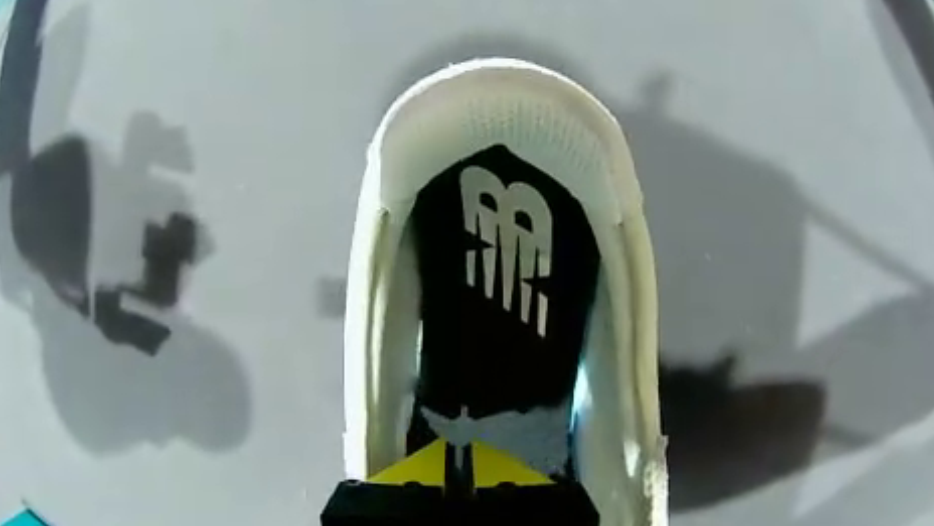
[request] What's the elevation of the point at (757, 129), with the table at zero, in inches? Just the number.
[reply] 0.0
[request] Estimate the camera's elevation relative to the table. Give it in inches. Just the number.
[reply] 7.2
